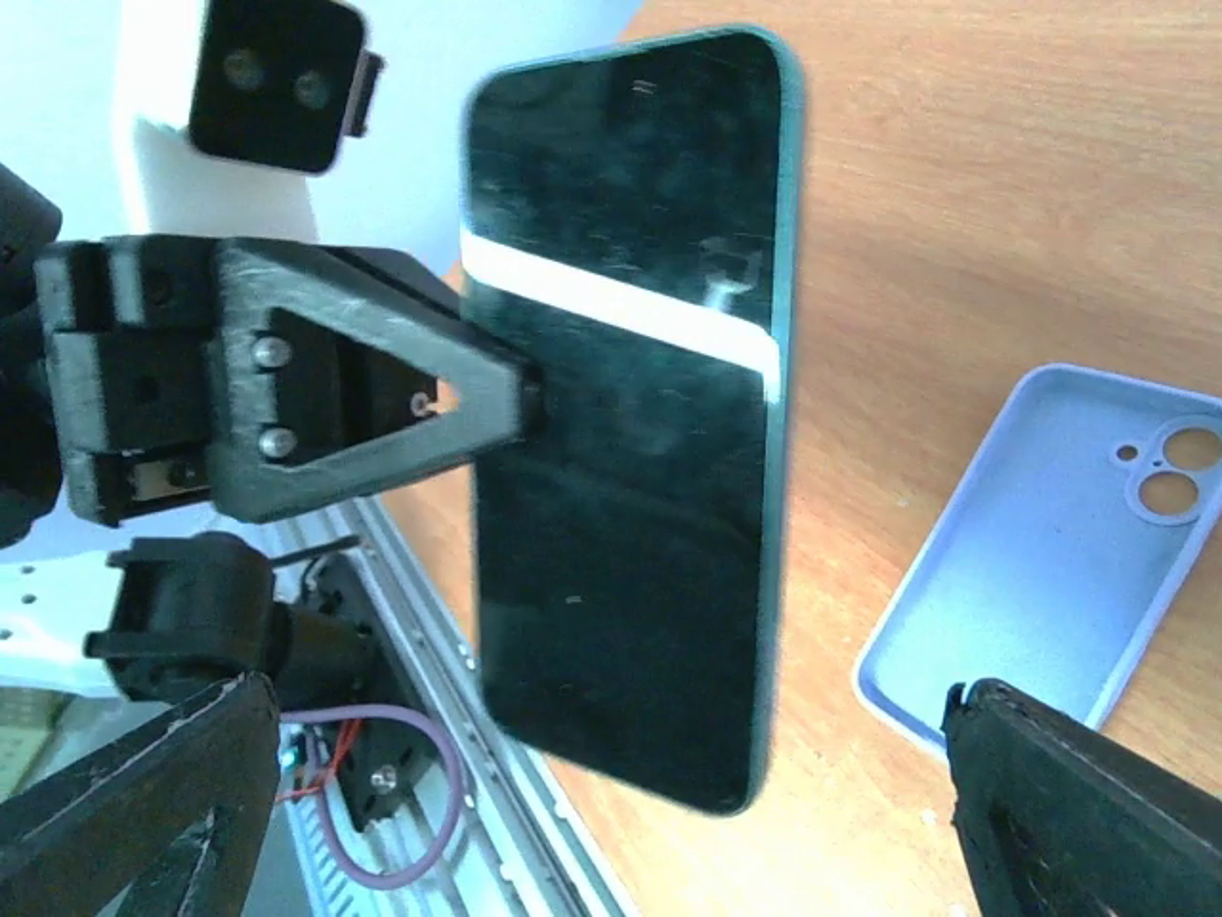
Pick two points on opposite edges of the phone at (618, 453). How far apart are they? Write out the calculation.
Physical size ~ 14.0 cm
Opposite edges: (603, 770), (639, 45)
Apparent size = sqrt((639 - 603)**2 + (770 - 45)**2) = 726 px
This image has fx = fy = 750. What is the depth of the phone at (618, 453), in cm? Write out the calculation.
Depth = focal length * physical size / apparent size = 750 * 14.0 / 726 = 14.5 cm
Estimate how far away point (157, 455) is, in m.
0.175
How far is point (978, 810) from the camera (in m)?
0.086
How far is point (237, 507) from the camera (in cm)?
17.6
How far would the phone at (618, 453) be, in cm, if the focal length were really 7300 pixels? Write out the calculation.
Depth = focal length * physical size / apparent size = 7300 * 14.0 / 726 = 140.8 cm
